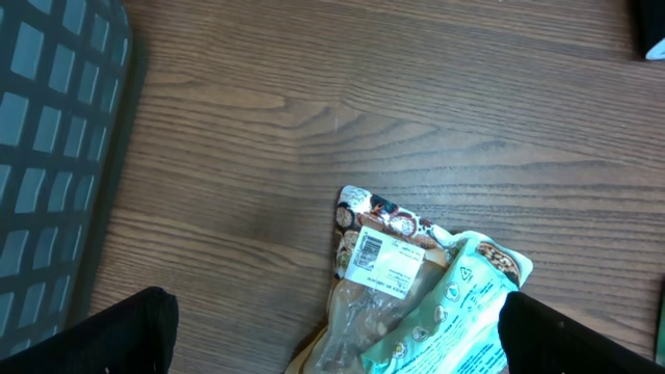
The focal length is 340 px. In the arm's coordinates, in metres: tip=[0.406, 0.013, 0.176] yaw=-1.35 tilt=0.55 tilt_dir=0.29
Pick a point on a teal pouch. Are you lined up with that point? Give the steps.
Teal pouch: at (456, 311)
Going straight down, the gripper lands at: (341, 254)
Offset right in the picture ~ 0.078 m
Offset up in the picture ~ -0.035 m
Picture right, in the arm's axes = (cos(yaw), sin(yaw)) = (cos(-1.35), sin(-1.35)) = (0.219, -0.976)
Picture up, in the arm's axes = (-sin(yaw), cos(yaw)) = (0.976, 0.219)
Move = offset right * picture right + offset up * picture up = 0.078 * (0.219, -0.976) + (-0.035) * (0.976, 0.219) = (-0.017, -0.084) m
New position = tip + move = (0.406, 0.013) + (-0.017, -0.084) = (0.389, -0.071) m
Length of the move = sqrt((-0.017)**2 + (-0.084)**2) = 0.086 m
Lined up (within 0.02 m)? 0.086 >= 0.02, so no
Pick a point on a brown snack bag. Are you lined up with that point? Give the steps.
Brown snack bag: at (379, 259)
Going straight down, the gripper lands at: (341, 254)
Offset right in the picture ~ 0.028 m
Offset up in the picture ~ -0.002 m
Picture right, in the arm's axes = (cos(yaw), sin(yaw)) = (cos(-1.35), sin(-1.35)) = (0.219, -0.976)
Picture up, in the arm's axes = (-sin(yaw), cos(yaw)) = (0.976, 0.219)
Move = offset right * picture right + offset up * picture up = 0.028 * (0.219, -0.976) + (-0.002) * (0.976, 0.219) = (0.004, -0.028) m
New position = tip + move = (0.406, 0.013) + (0.004, -0.028) = (0.410, -0.015) m
Length of the move = sqrt(0.004**2 + (-0.028)**2) = 0.028 m
Lined up (within 0.02 m)? 0.028 >= 0.02, so no
